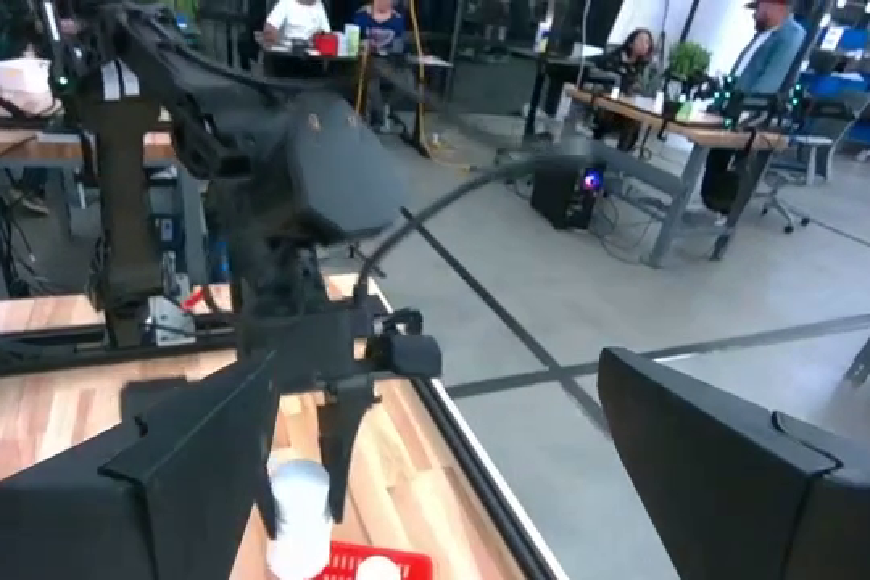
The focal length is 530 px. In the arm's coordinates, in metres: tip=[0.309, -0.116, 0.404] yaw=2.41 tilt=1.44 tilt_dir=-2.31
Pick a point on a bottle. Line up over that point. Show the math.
Bottle: pixel (300, 482)
Spot straight below the gripper: below the image
Offset right in the image ≈ -0.055 m
Offset up in the image ≈ 0.127 m
Image right, in the arm's axes = (cos(yaw), sin(yaw)) = (cos(2.41), sin(2.41)) = (-0.744, 0.668)
Image up, in the arm's axes = (-sin(yaw), cos(yaw)) = (-0.668, -0.744)
Move = offset right × image right + offset up × image up = -0.055 × (-0.744, 0.668) + 0.127 × (-0.668, -0.744) = (-0.044, -0.131) m
Goal = tip + move = (0.309, -0.116) + (-0.044, -0.131) = (0.265, -0.247) m
Length of the move = √((-0.044)² + (-0.131)²) = 0.138 m
Lined up already (within 0.02 m)? 0.138 ≥ 0.02, so no
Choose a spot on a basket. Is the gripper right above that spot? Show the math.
Basket: pixel (350, 555)
Spot straight below the gripper: below the image
Offset right in the image ≈ -0.026 m
Offset up in the image ≈ 0.204 m
Image right, in the arm's axes = (cos(yaw), sin(yaw)) = (cos(2.41), sin(2.41)) = (-0.744, 0.668)
Image up, in the arm's axes = (-sin(yaw), cos(yaw)) = (-0.668, -0.744)
Move = offset right × image right + offset up × image up = -0.026 × (-0.744, 0.668) + 0.204 × (-0.668, -0.744) = (-0.117, -0.169) m
Goal = tip + move = (0.309, -0.116) + (-0.117, -0.169) = (0.192, -0.285) m
Length of the move = √((-0.117)² + (-0.169)²) = 0.206 m
Lined up (within 0.02 m)? 0.206 ≥ 0.02, so no
